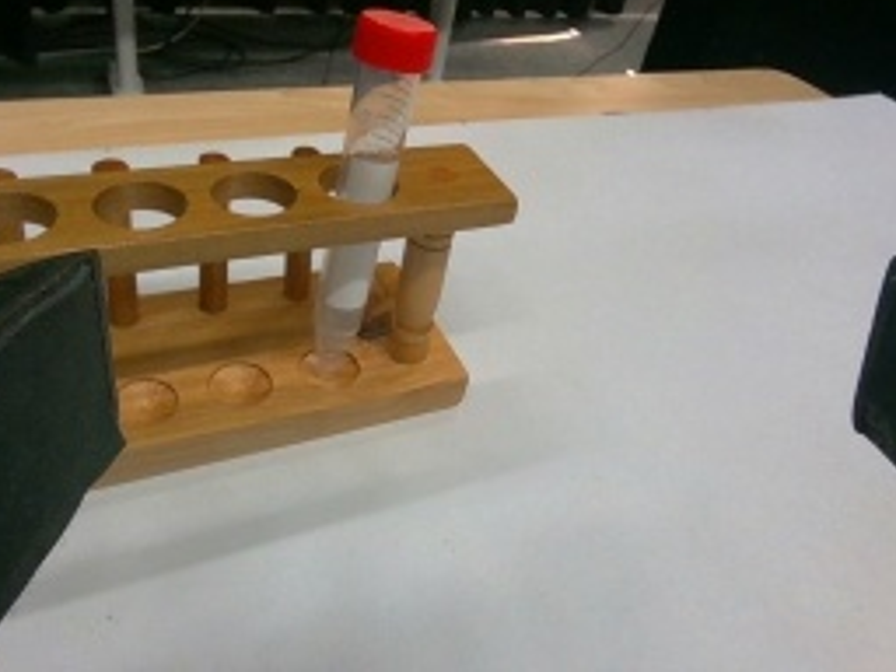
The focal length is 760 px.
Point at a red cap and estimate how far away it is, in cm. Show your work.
Pixel: (393, 36)
Endpoints: (354, 35), (430, 48)
Apparent size = sqrt((430 - 354)**2 + (48 - 35)**2) = 77 px
True size ~ 1.9 cm
Distance from the camera = focal length * true size / apparent size = 760 * 1.9 / 77 = 18.8 cm
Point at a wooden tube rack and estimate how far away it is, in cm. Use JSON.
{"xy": [225, 393], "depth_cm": 24.1}
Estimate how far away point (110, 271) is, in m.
0.180
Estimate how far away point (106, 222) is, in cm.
18.3
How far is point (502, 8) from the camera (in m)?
2.489
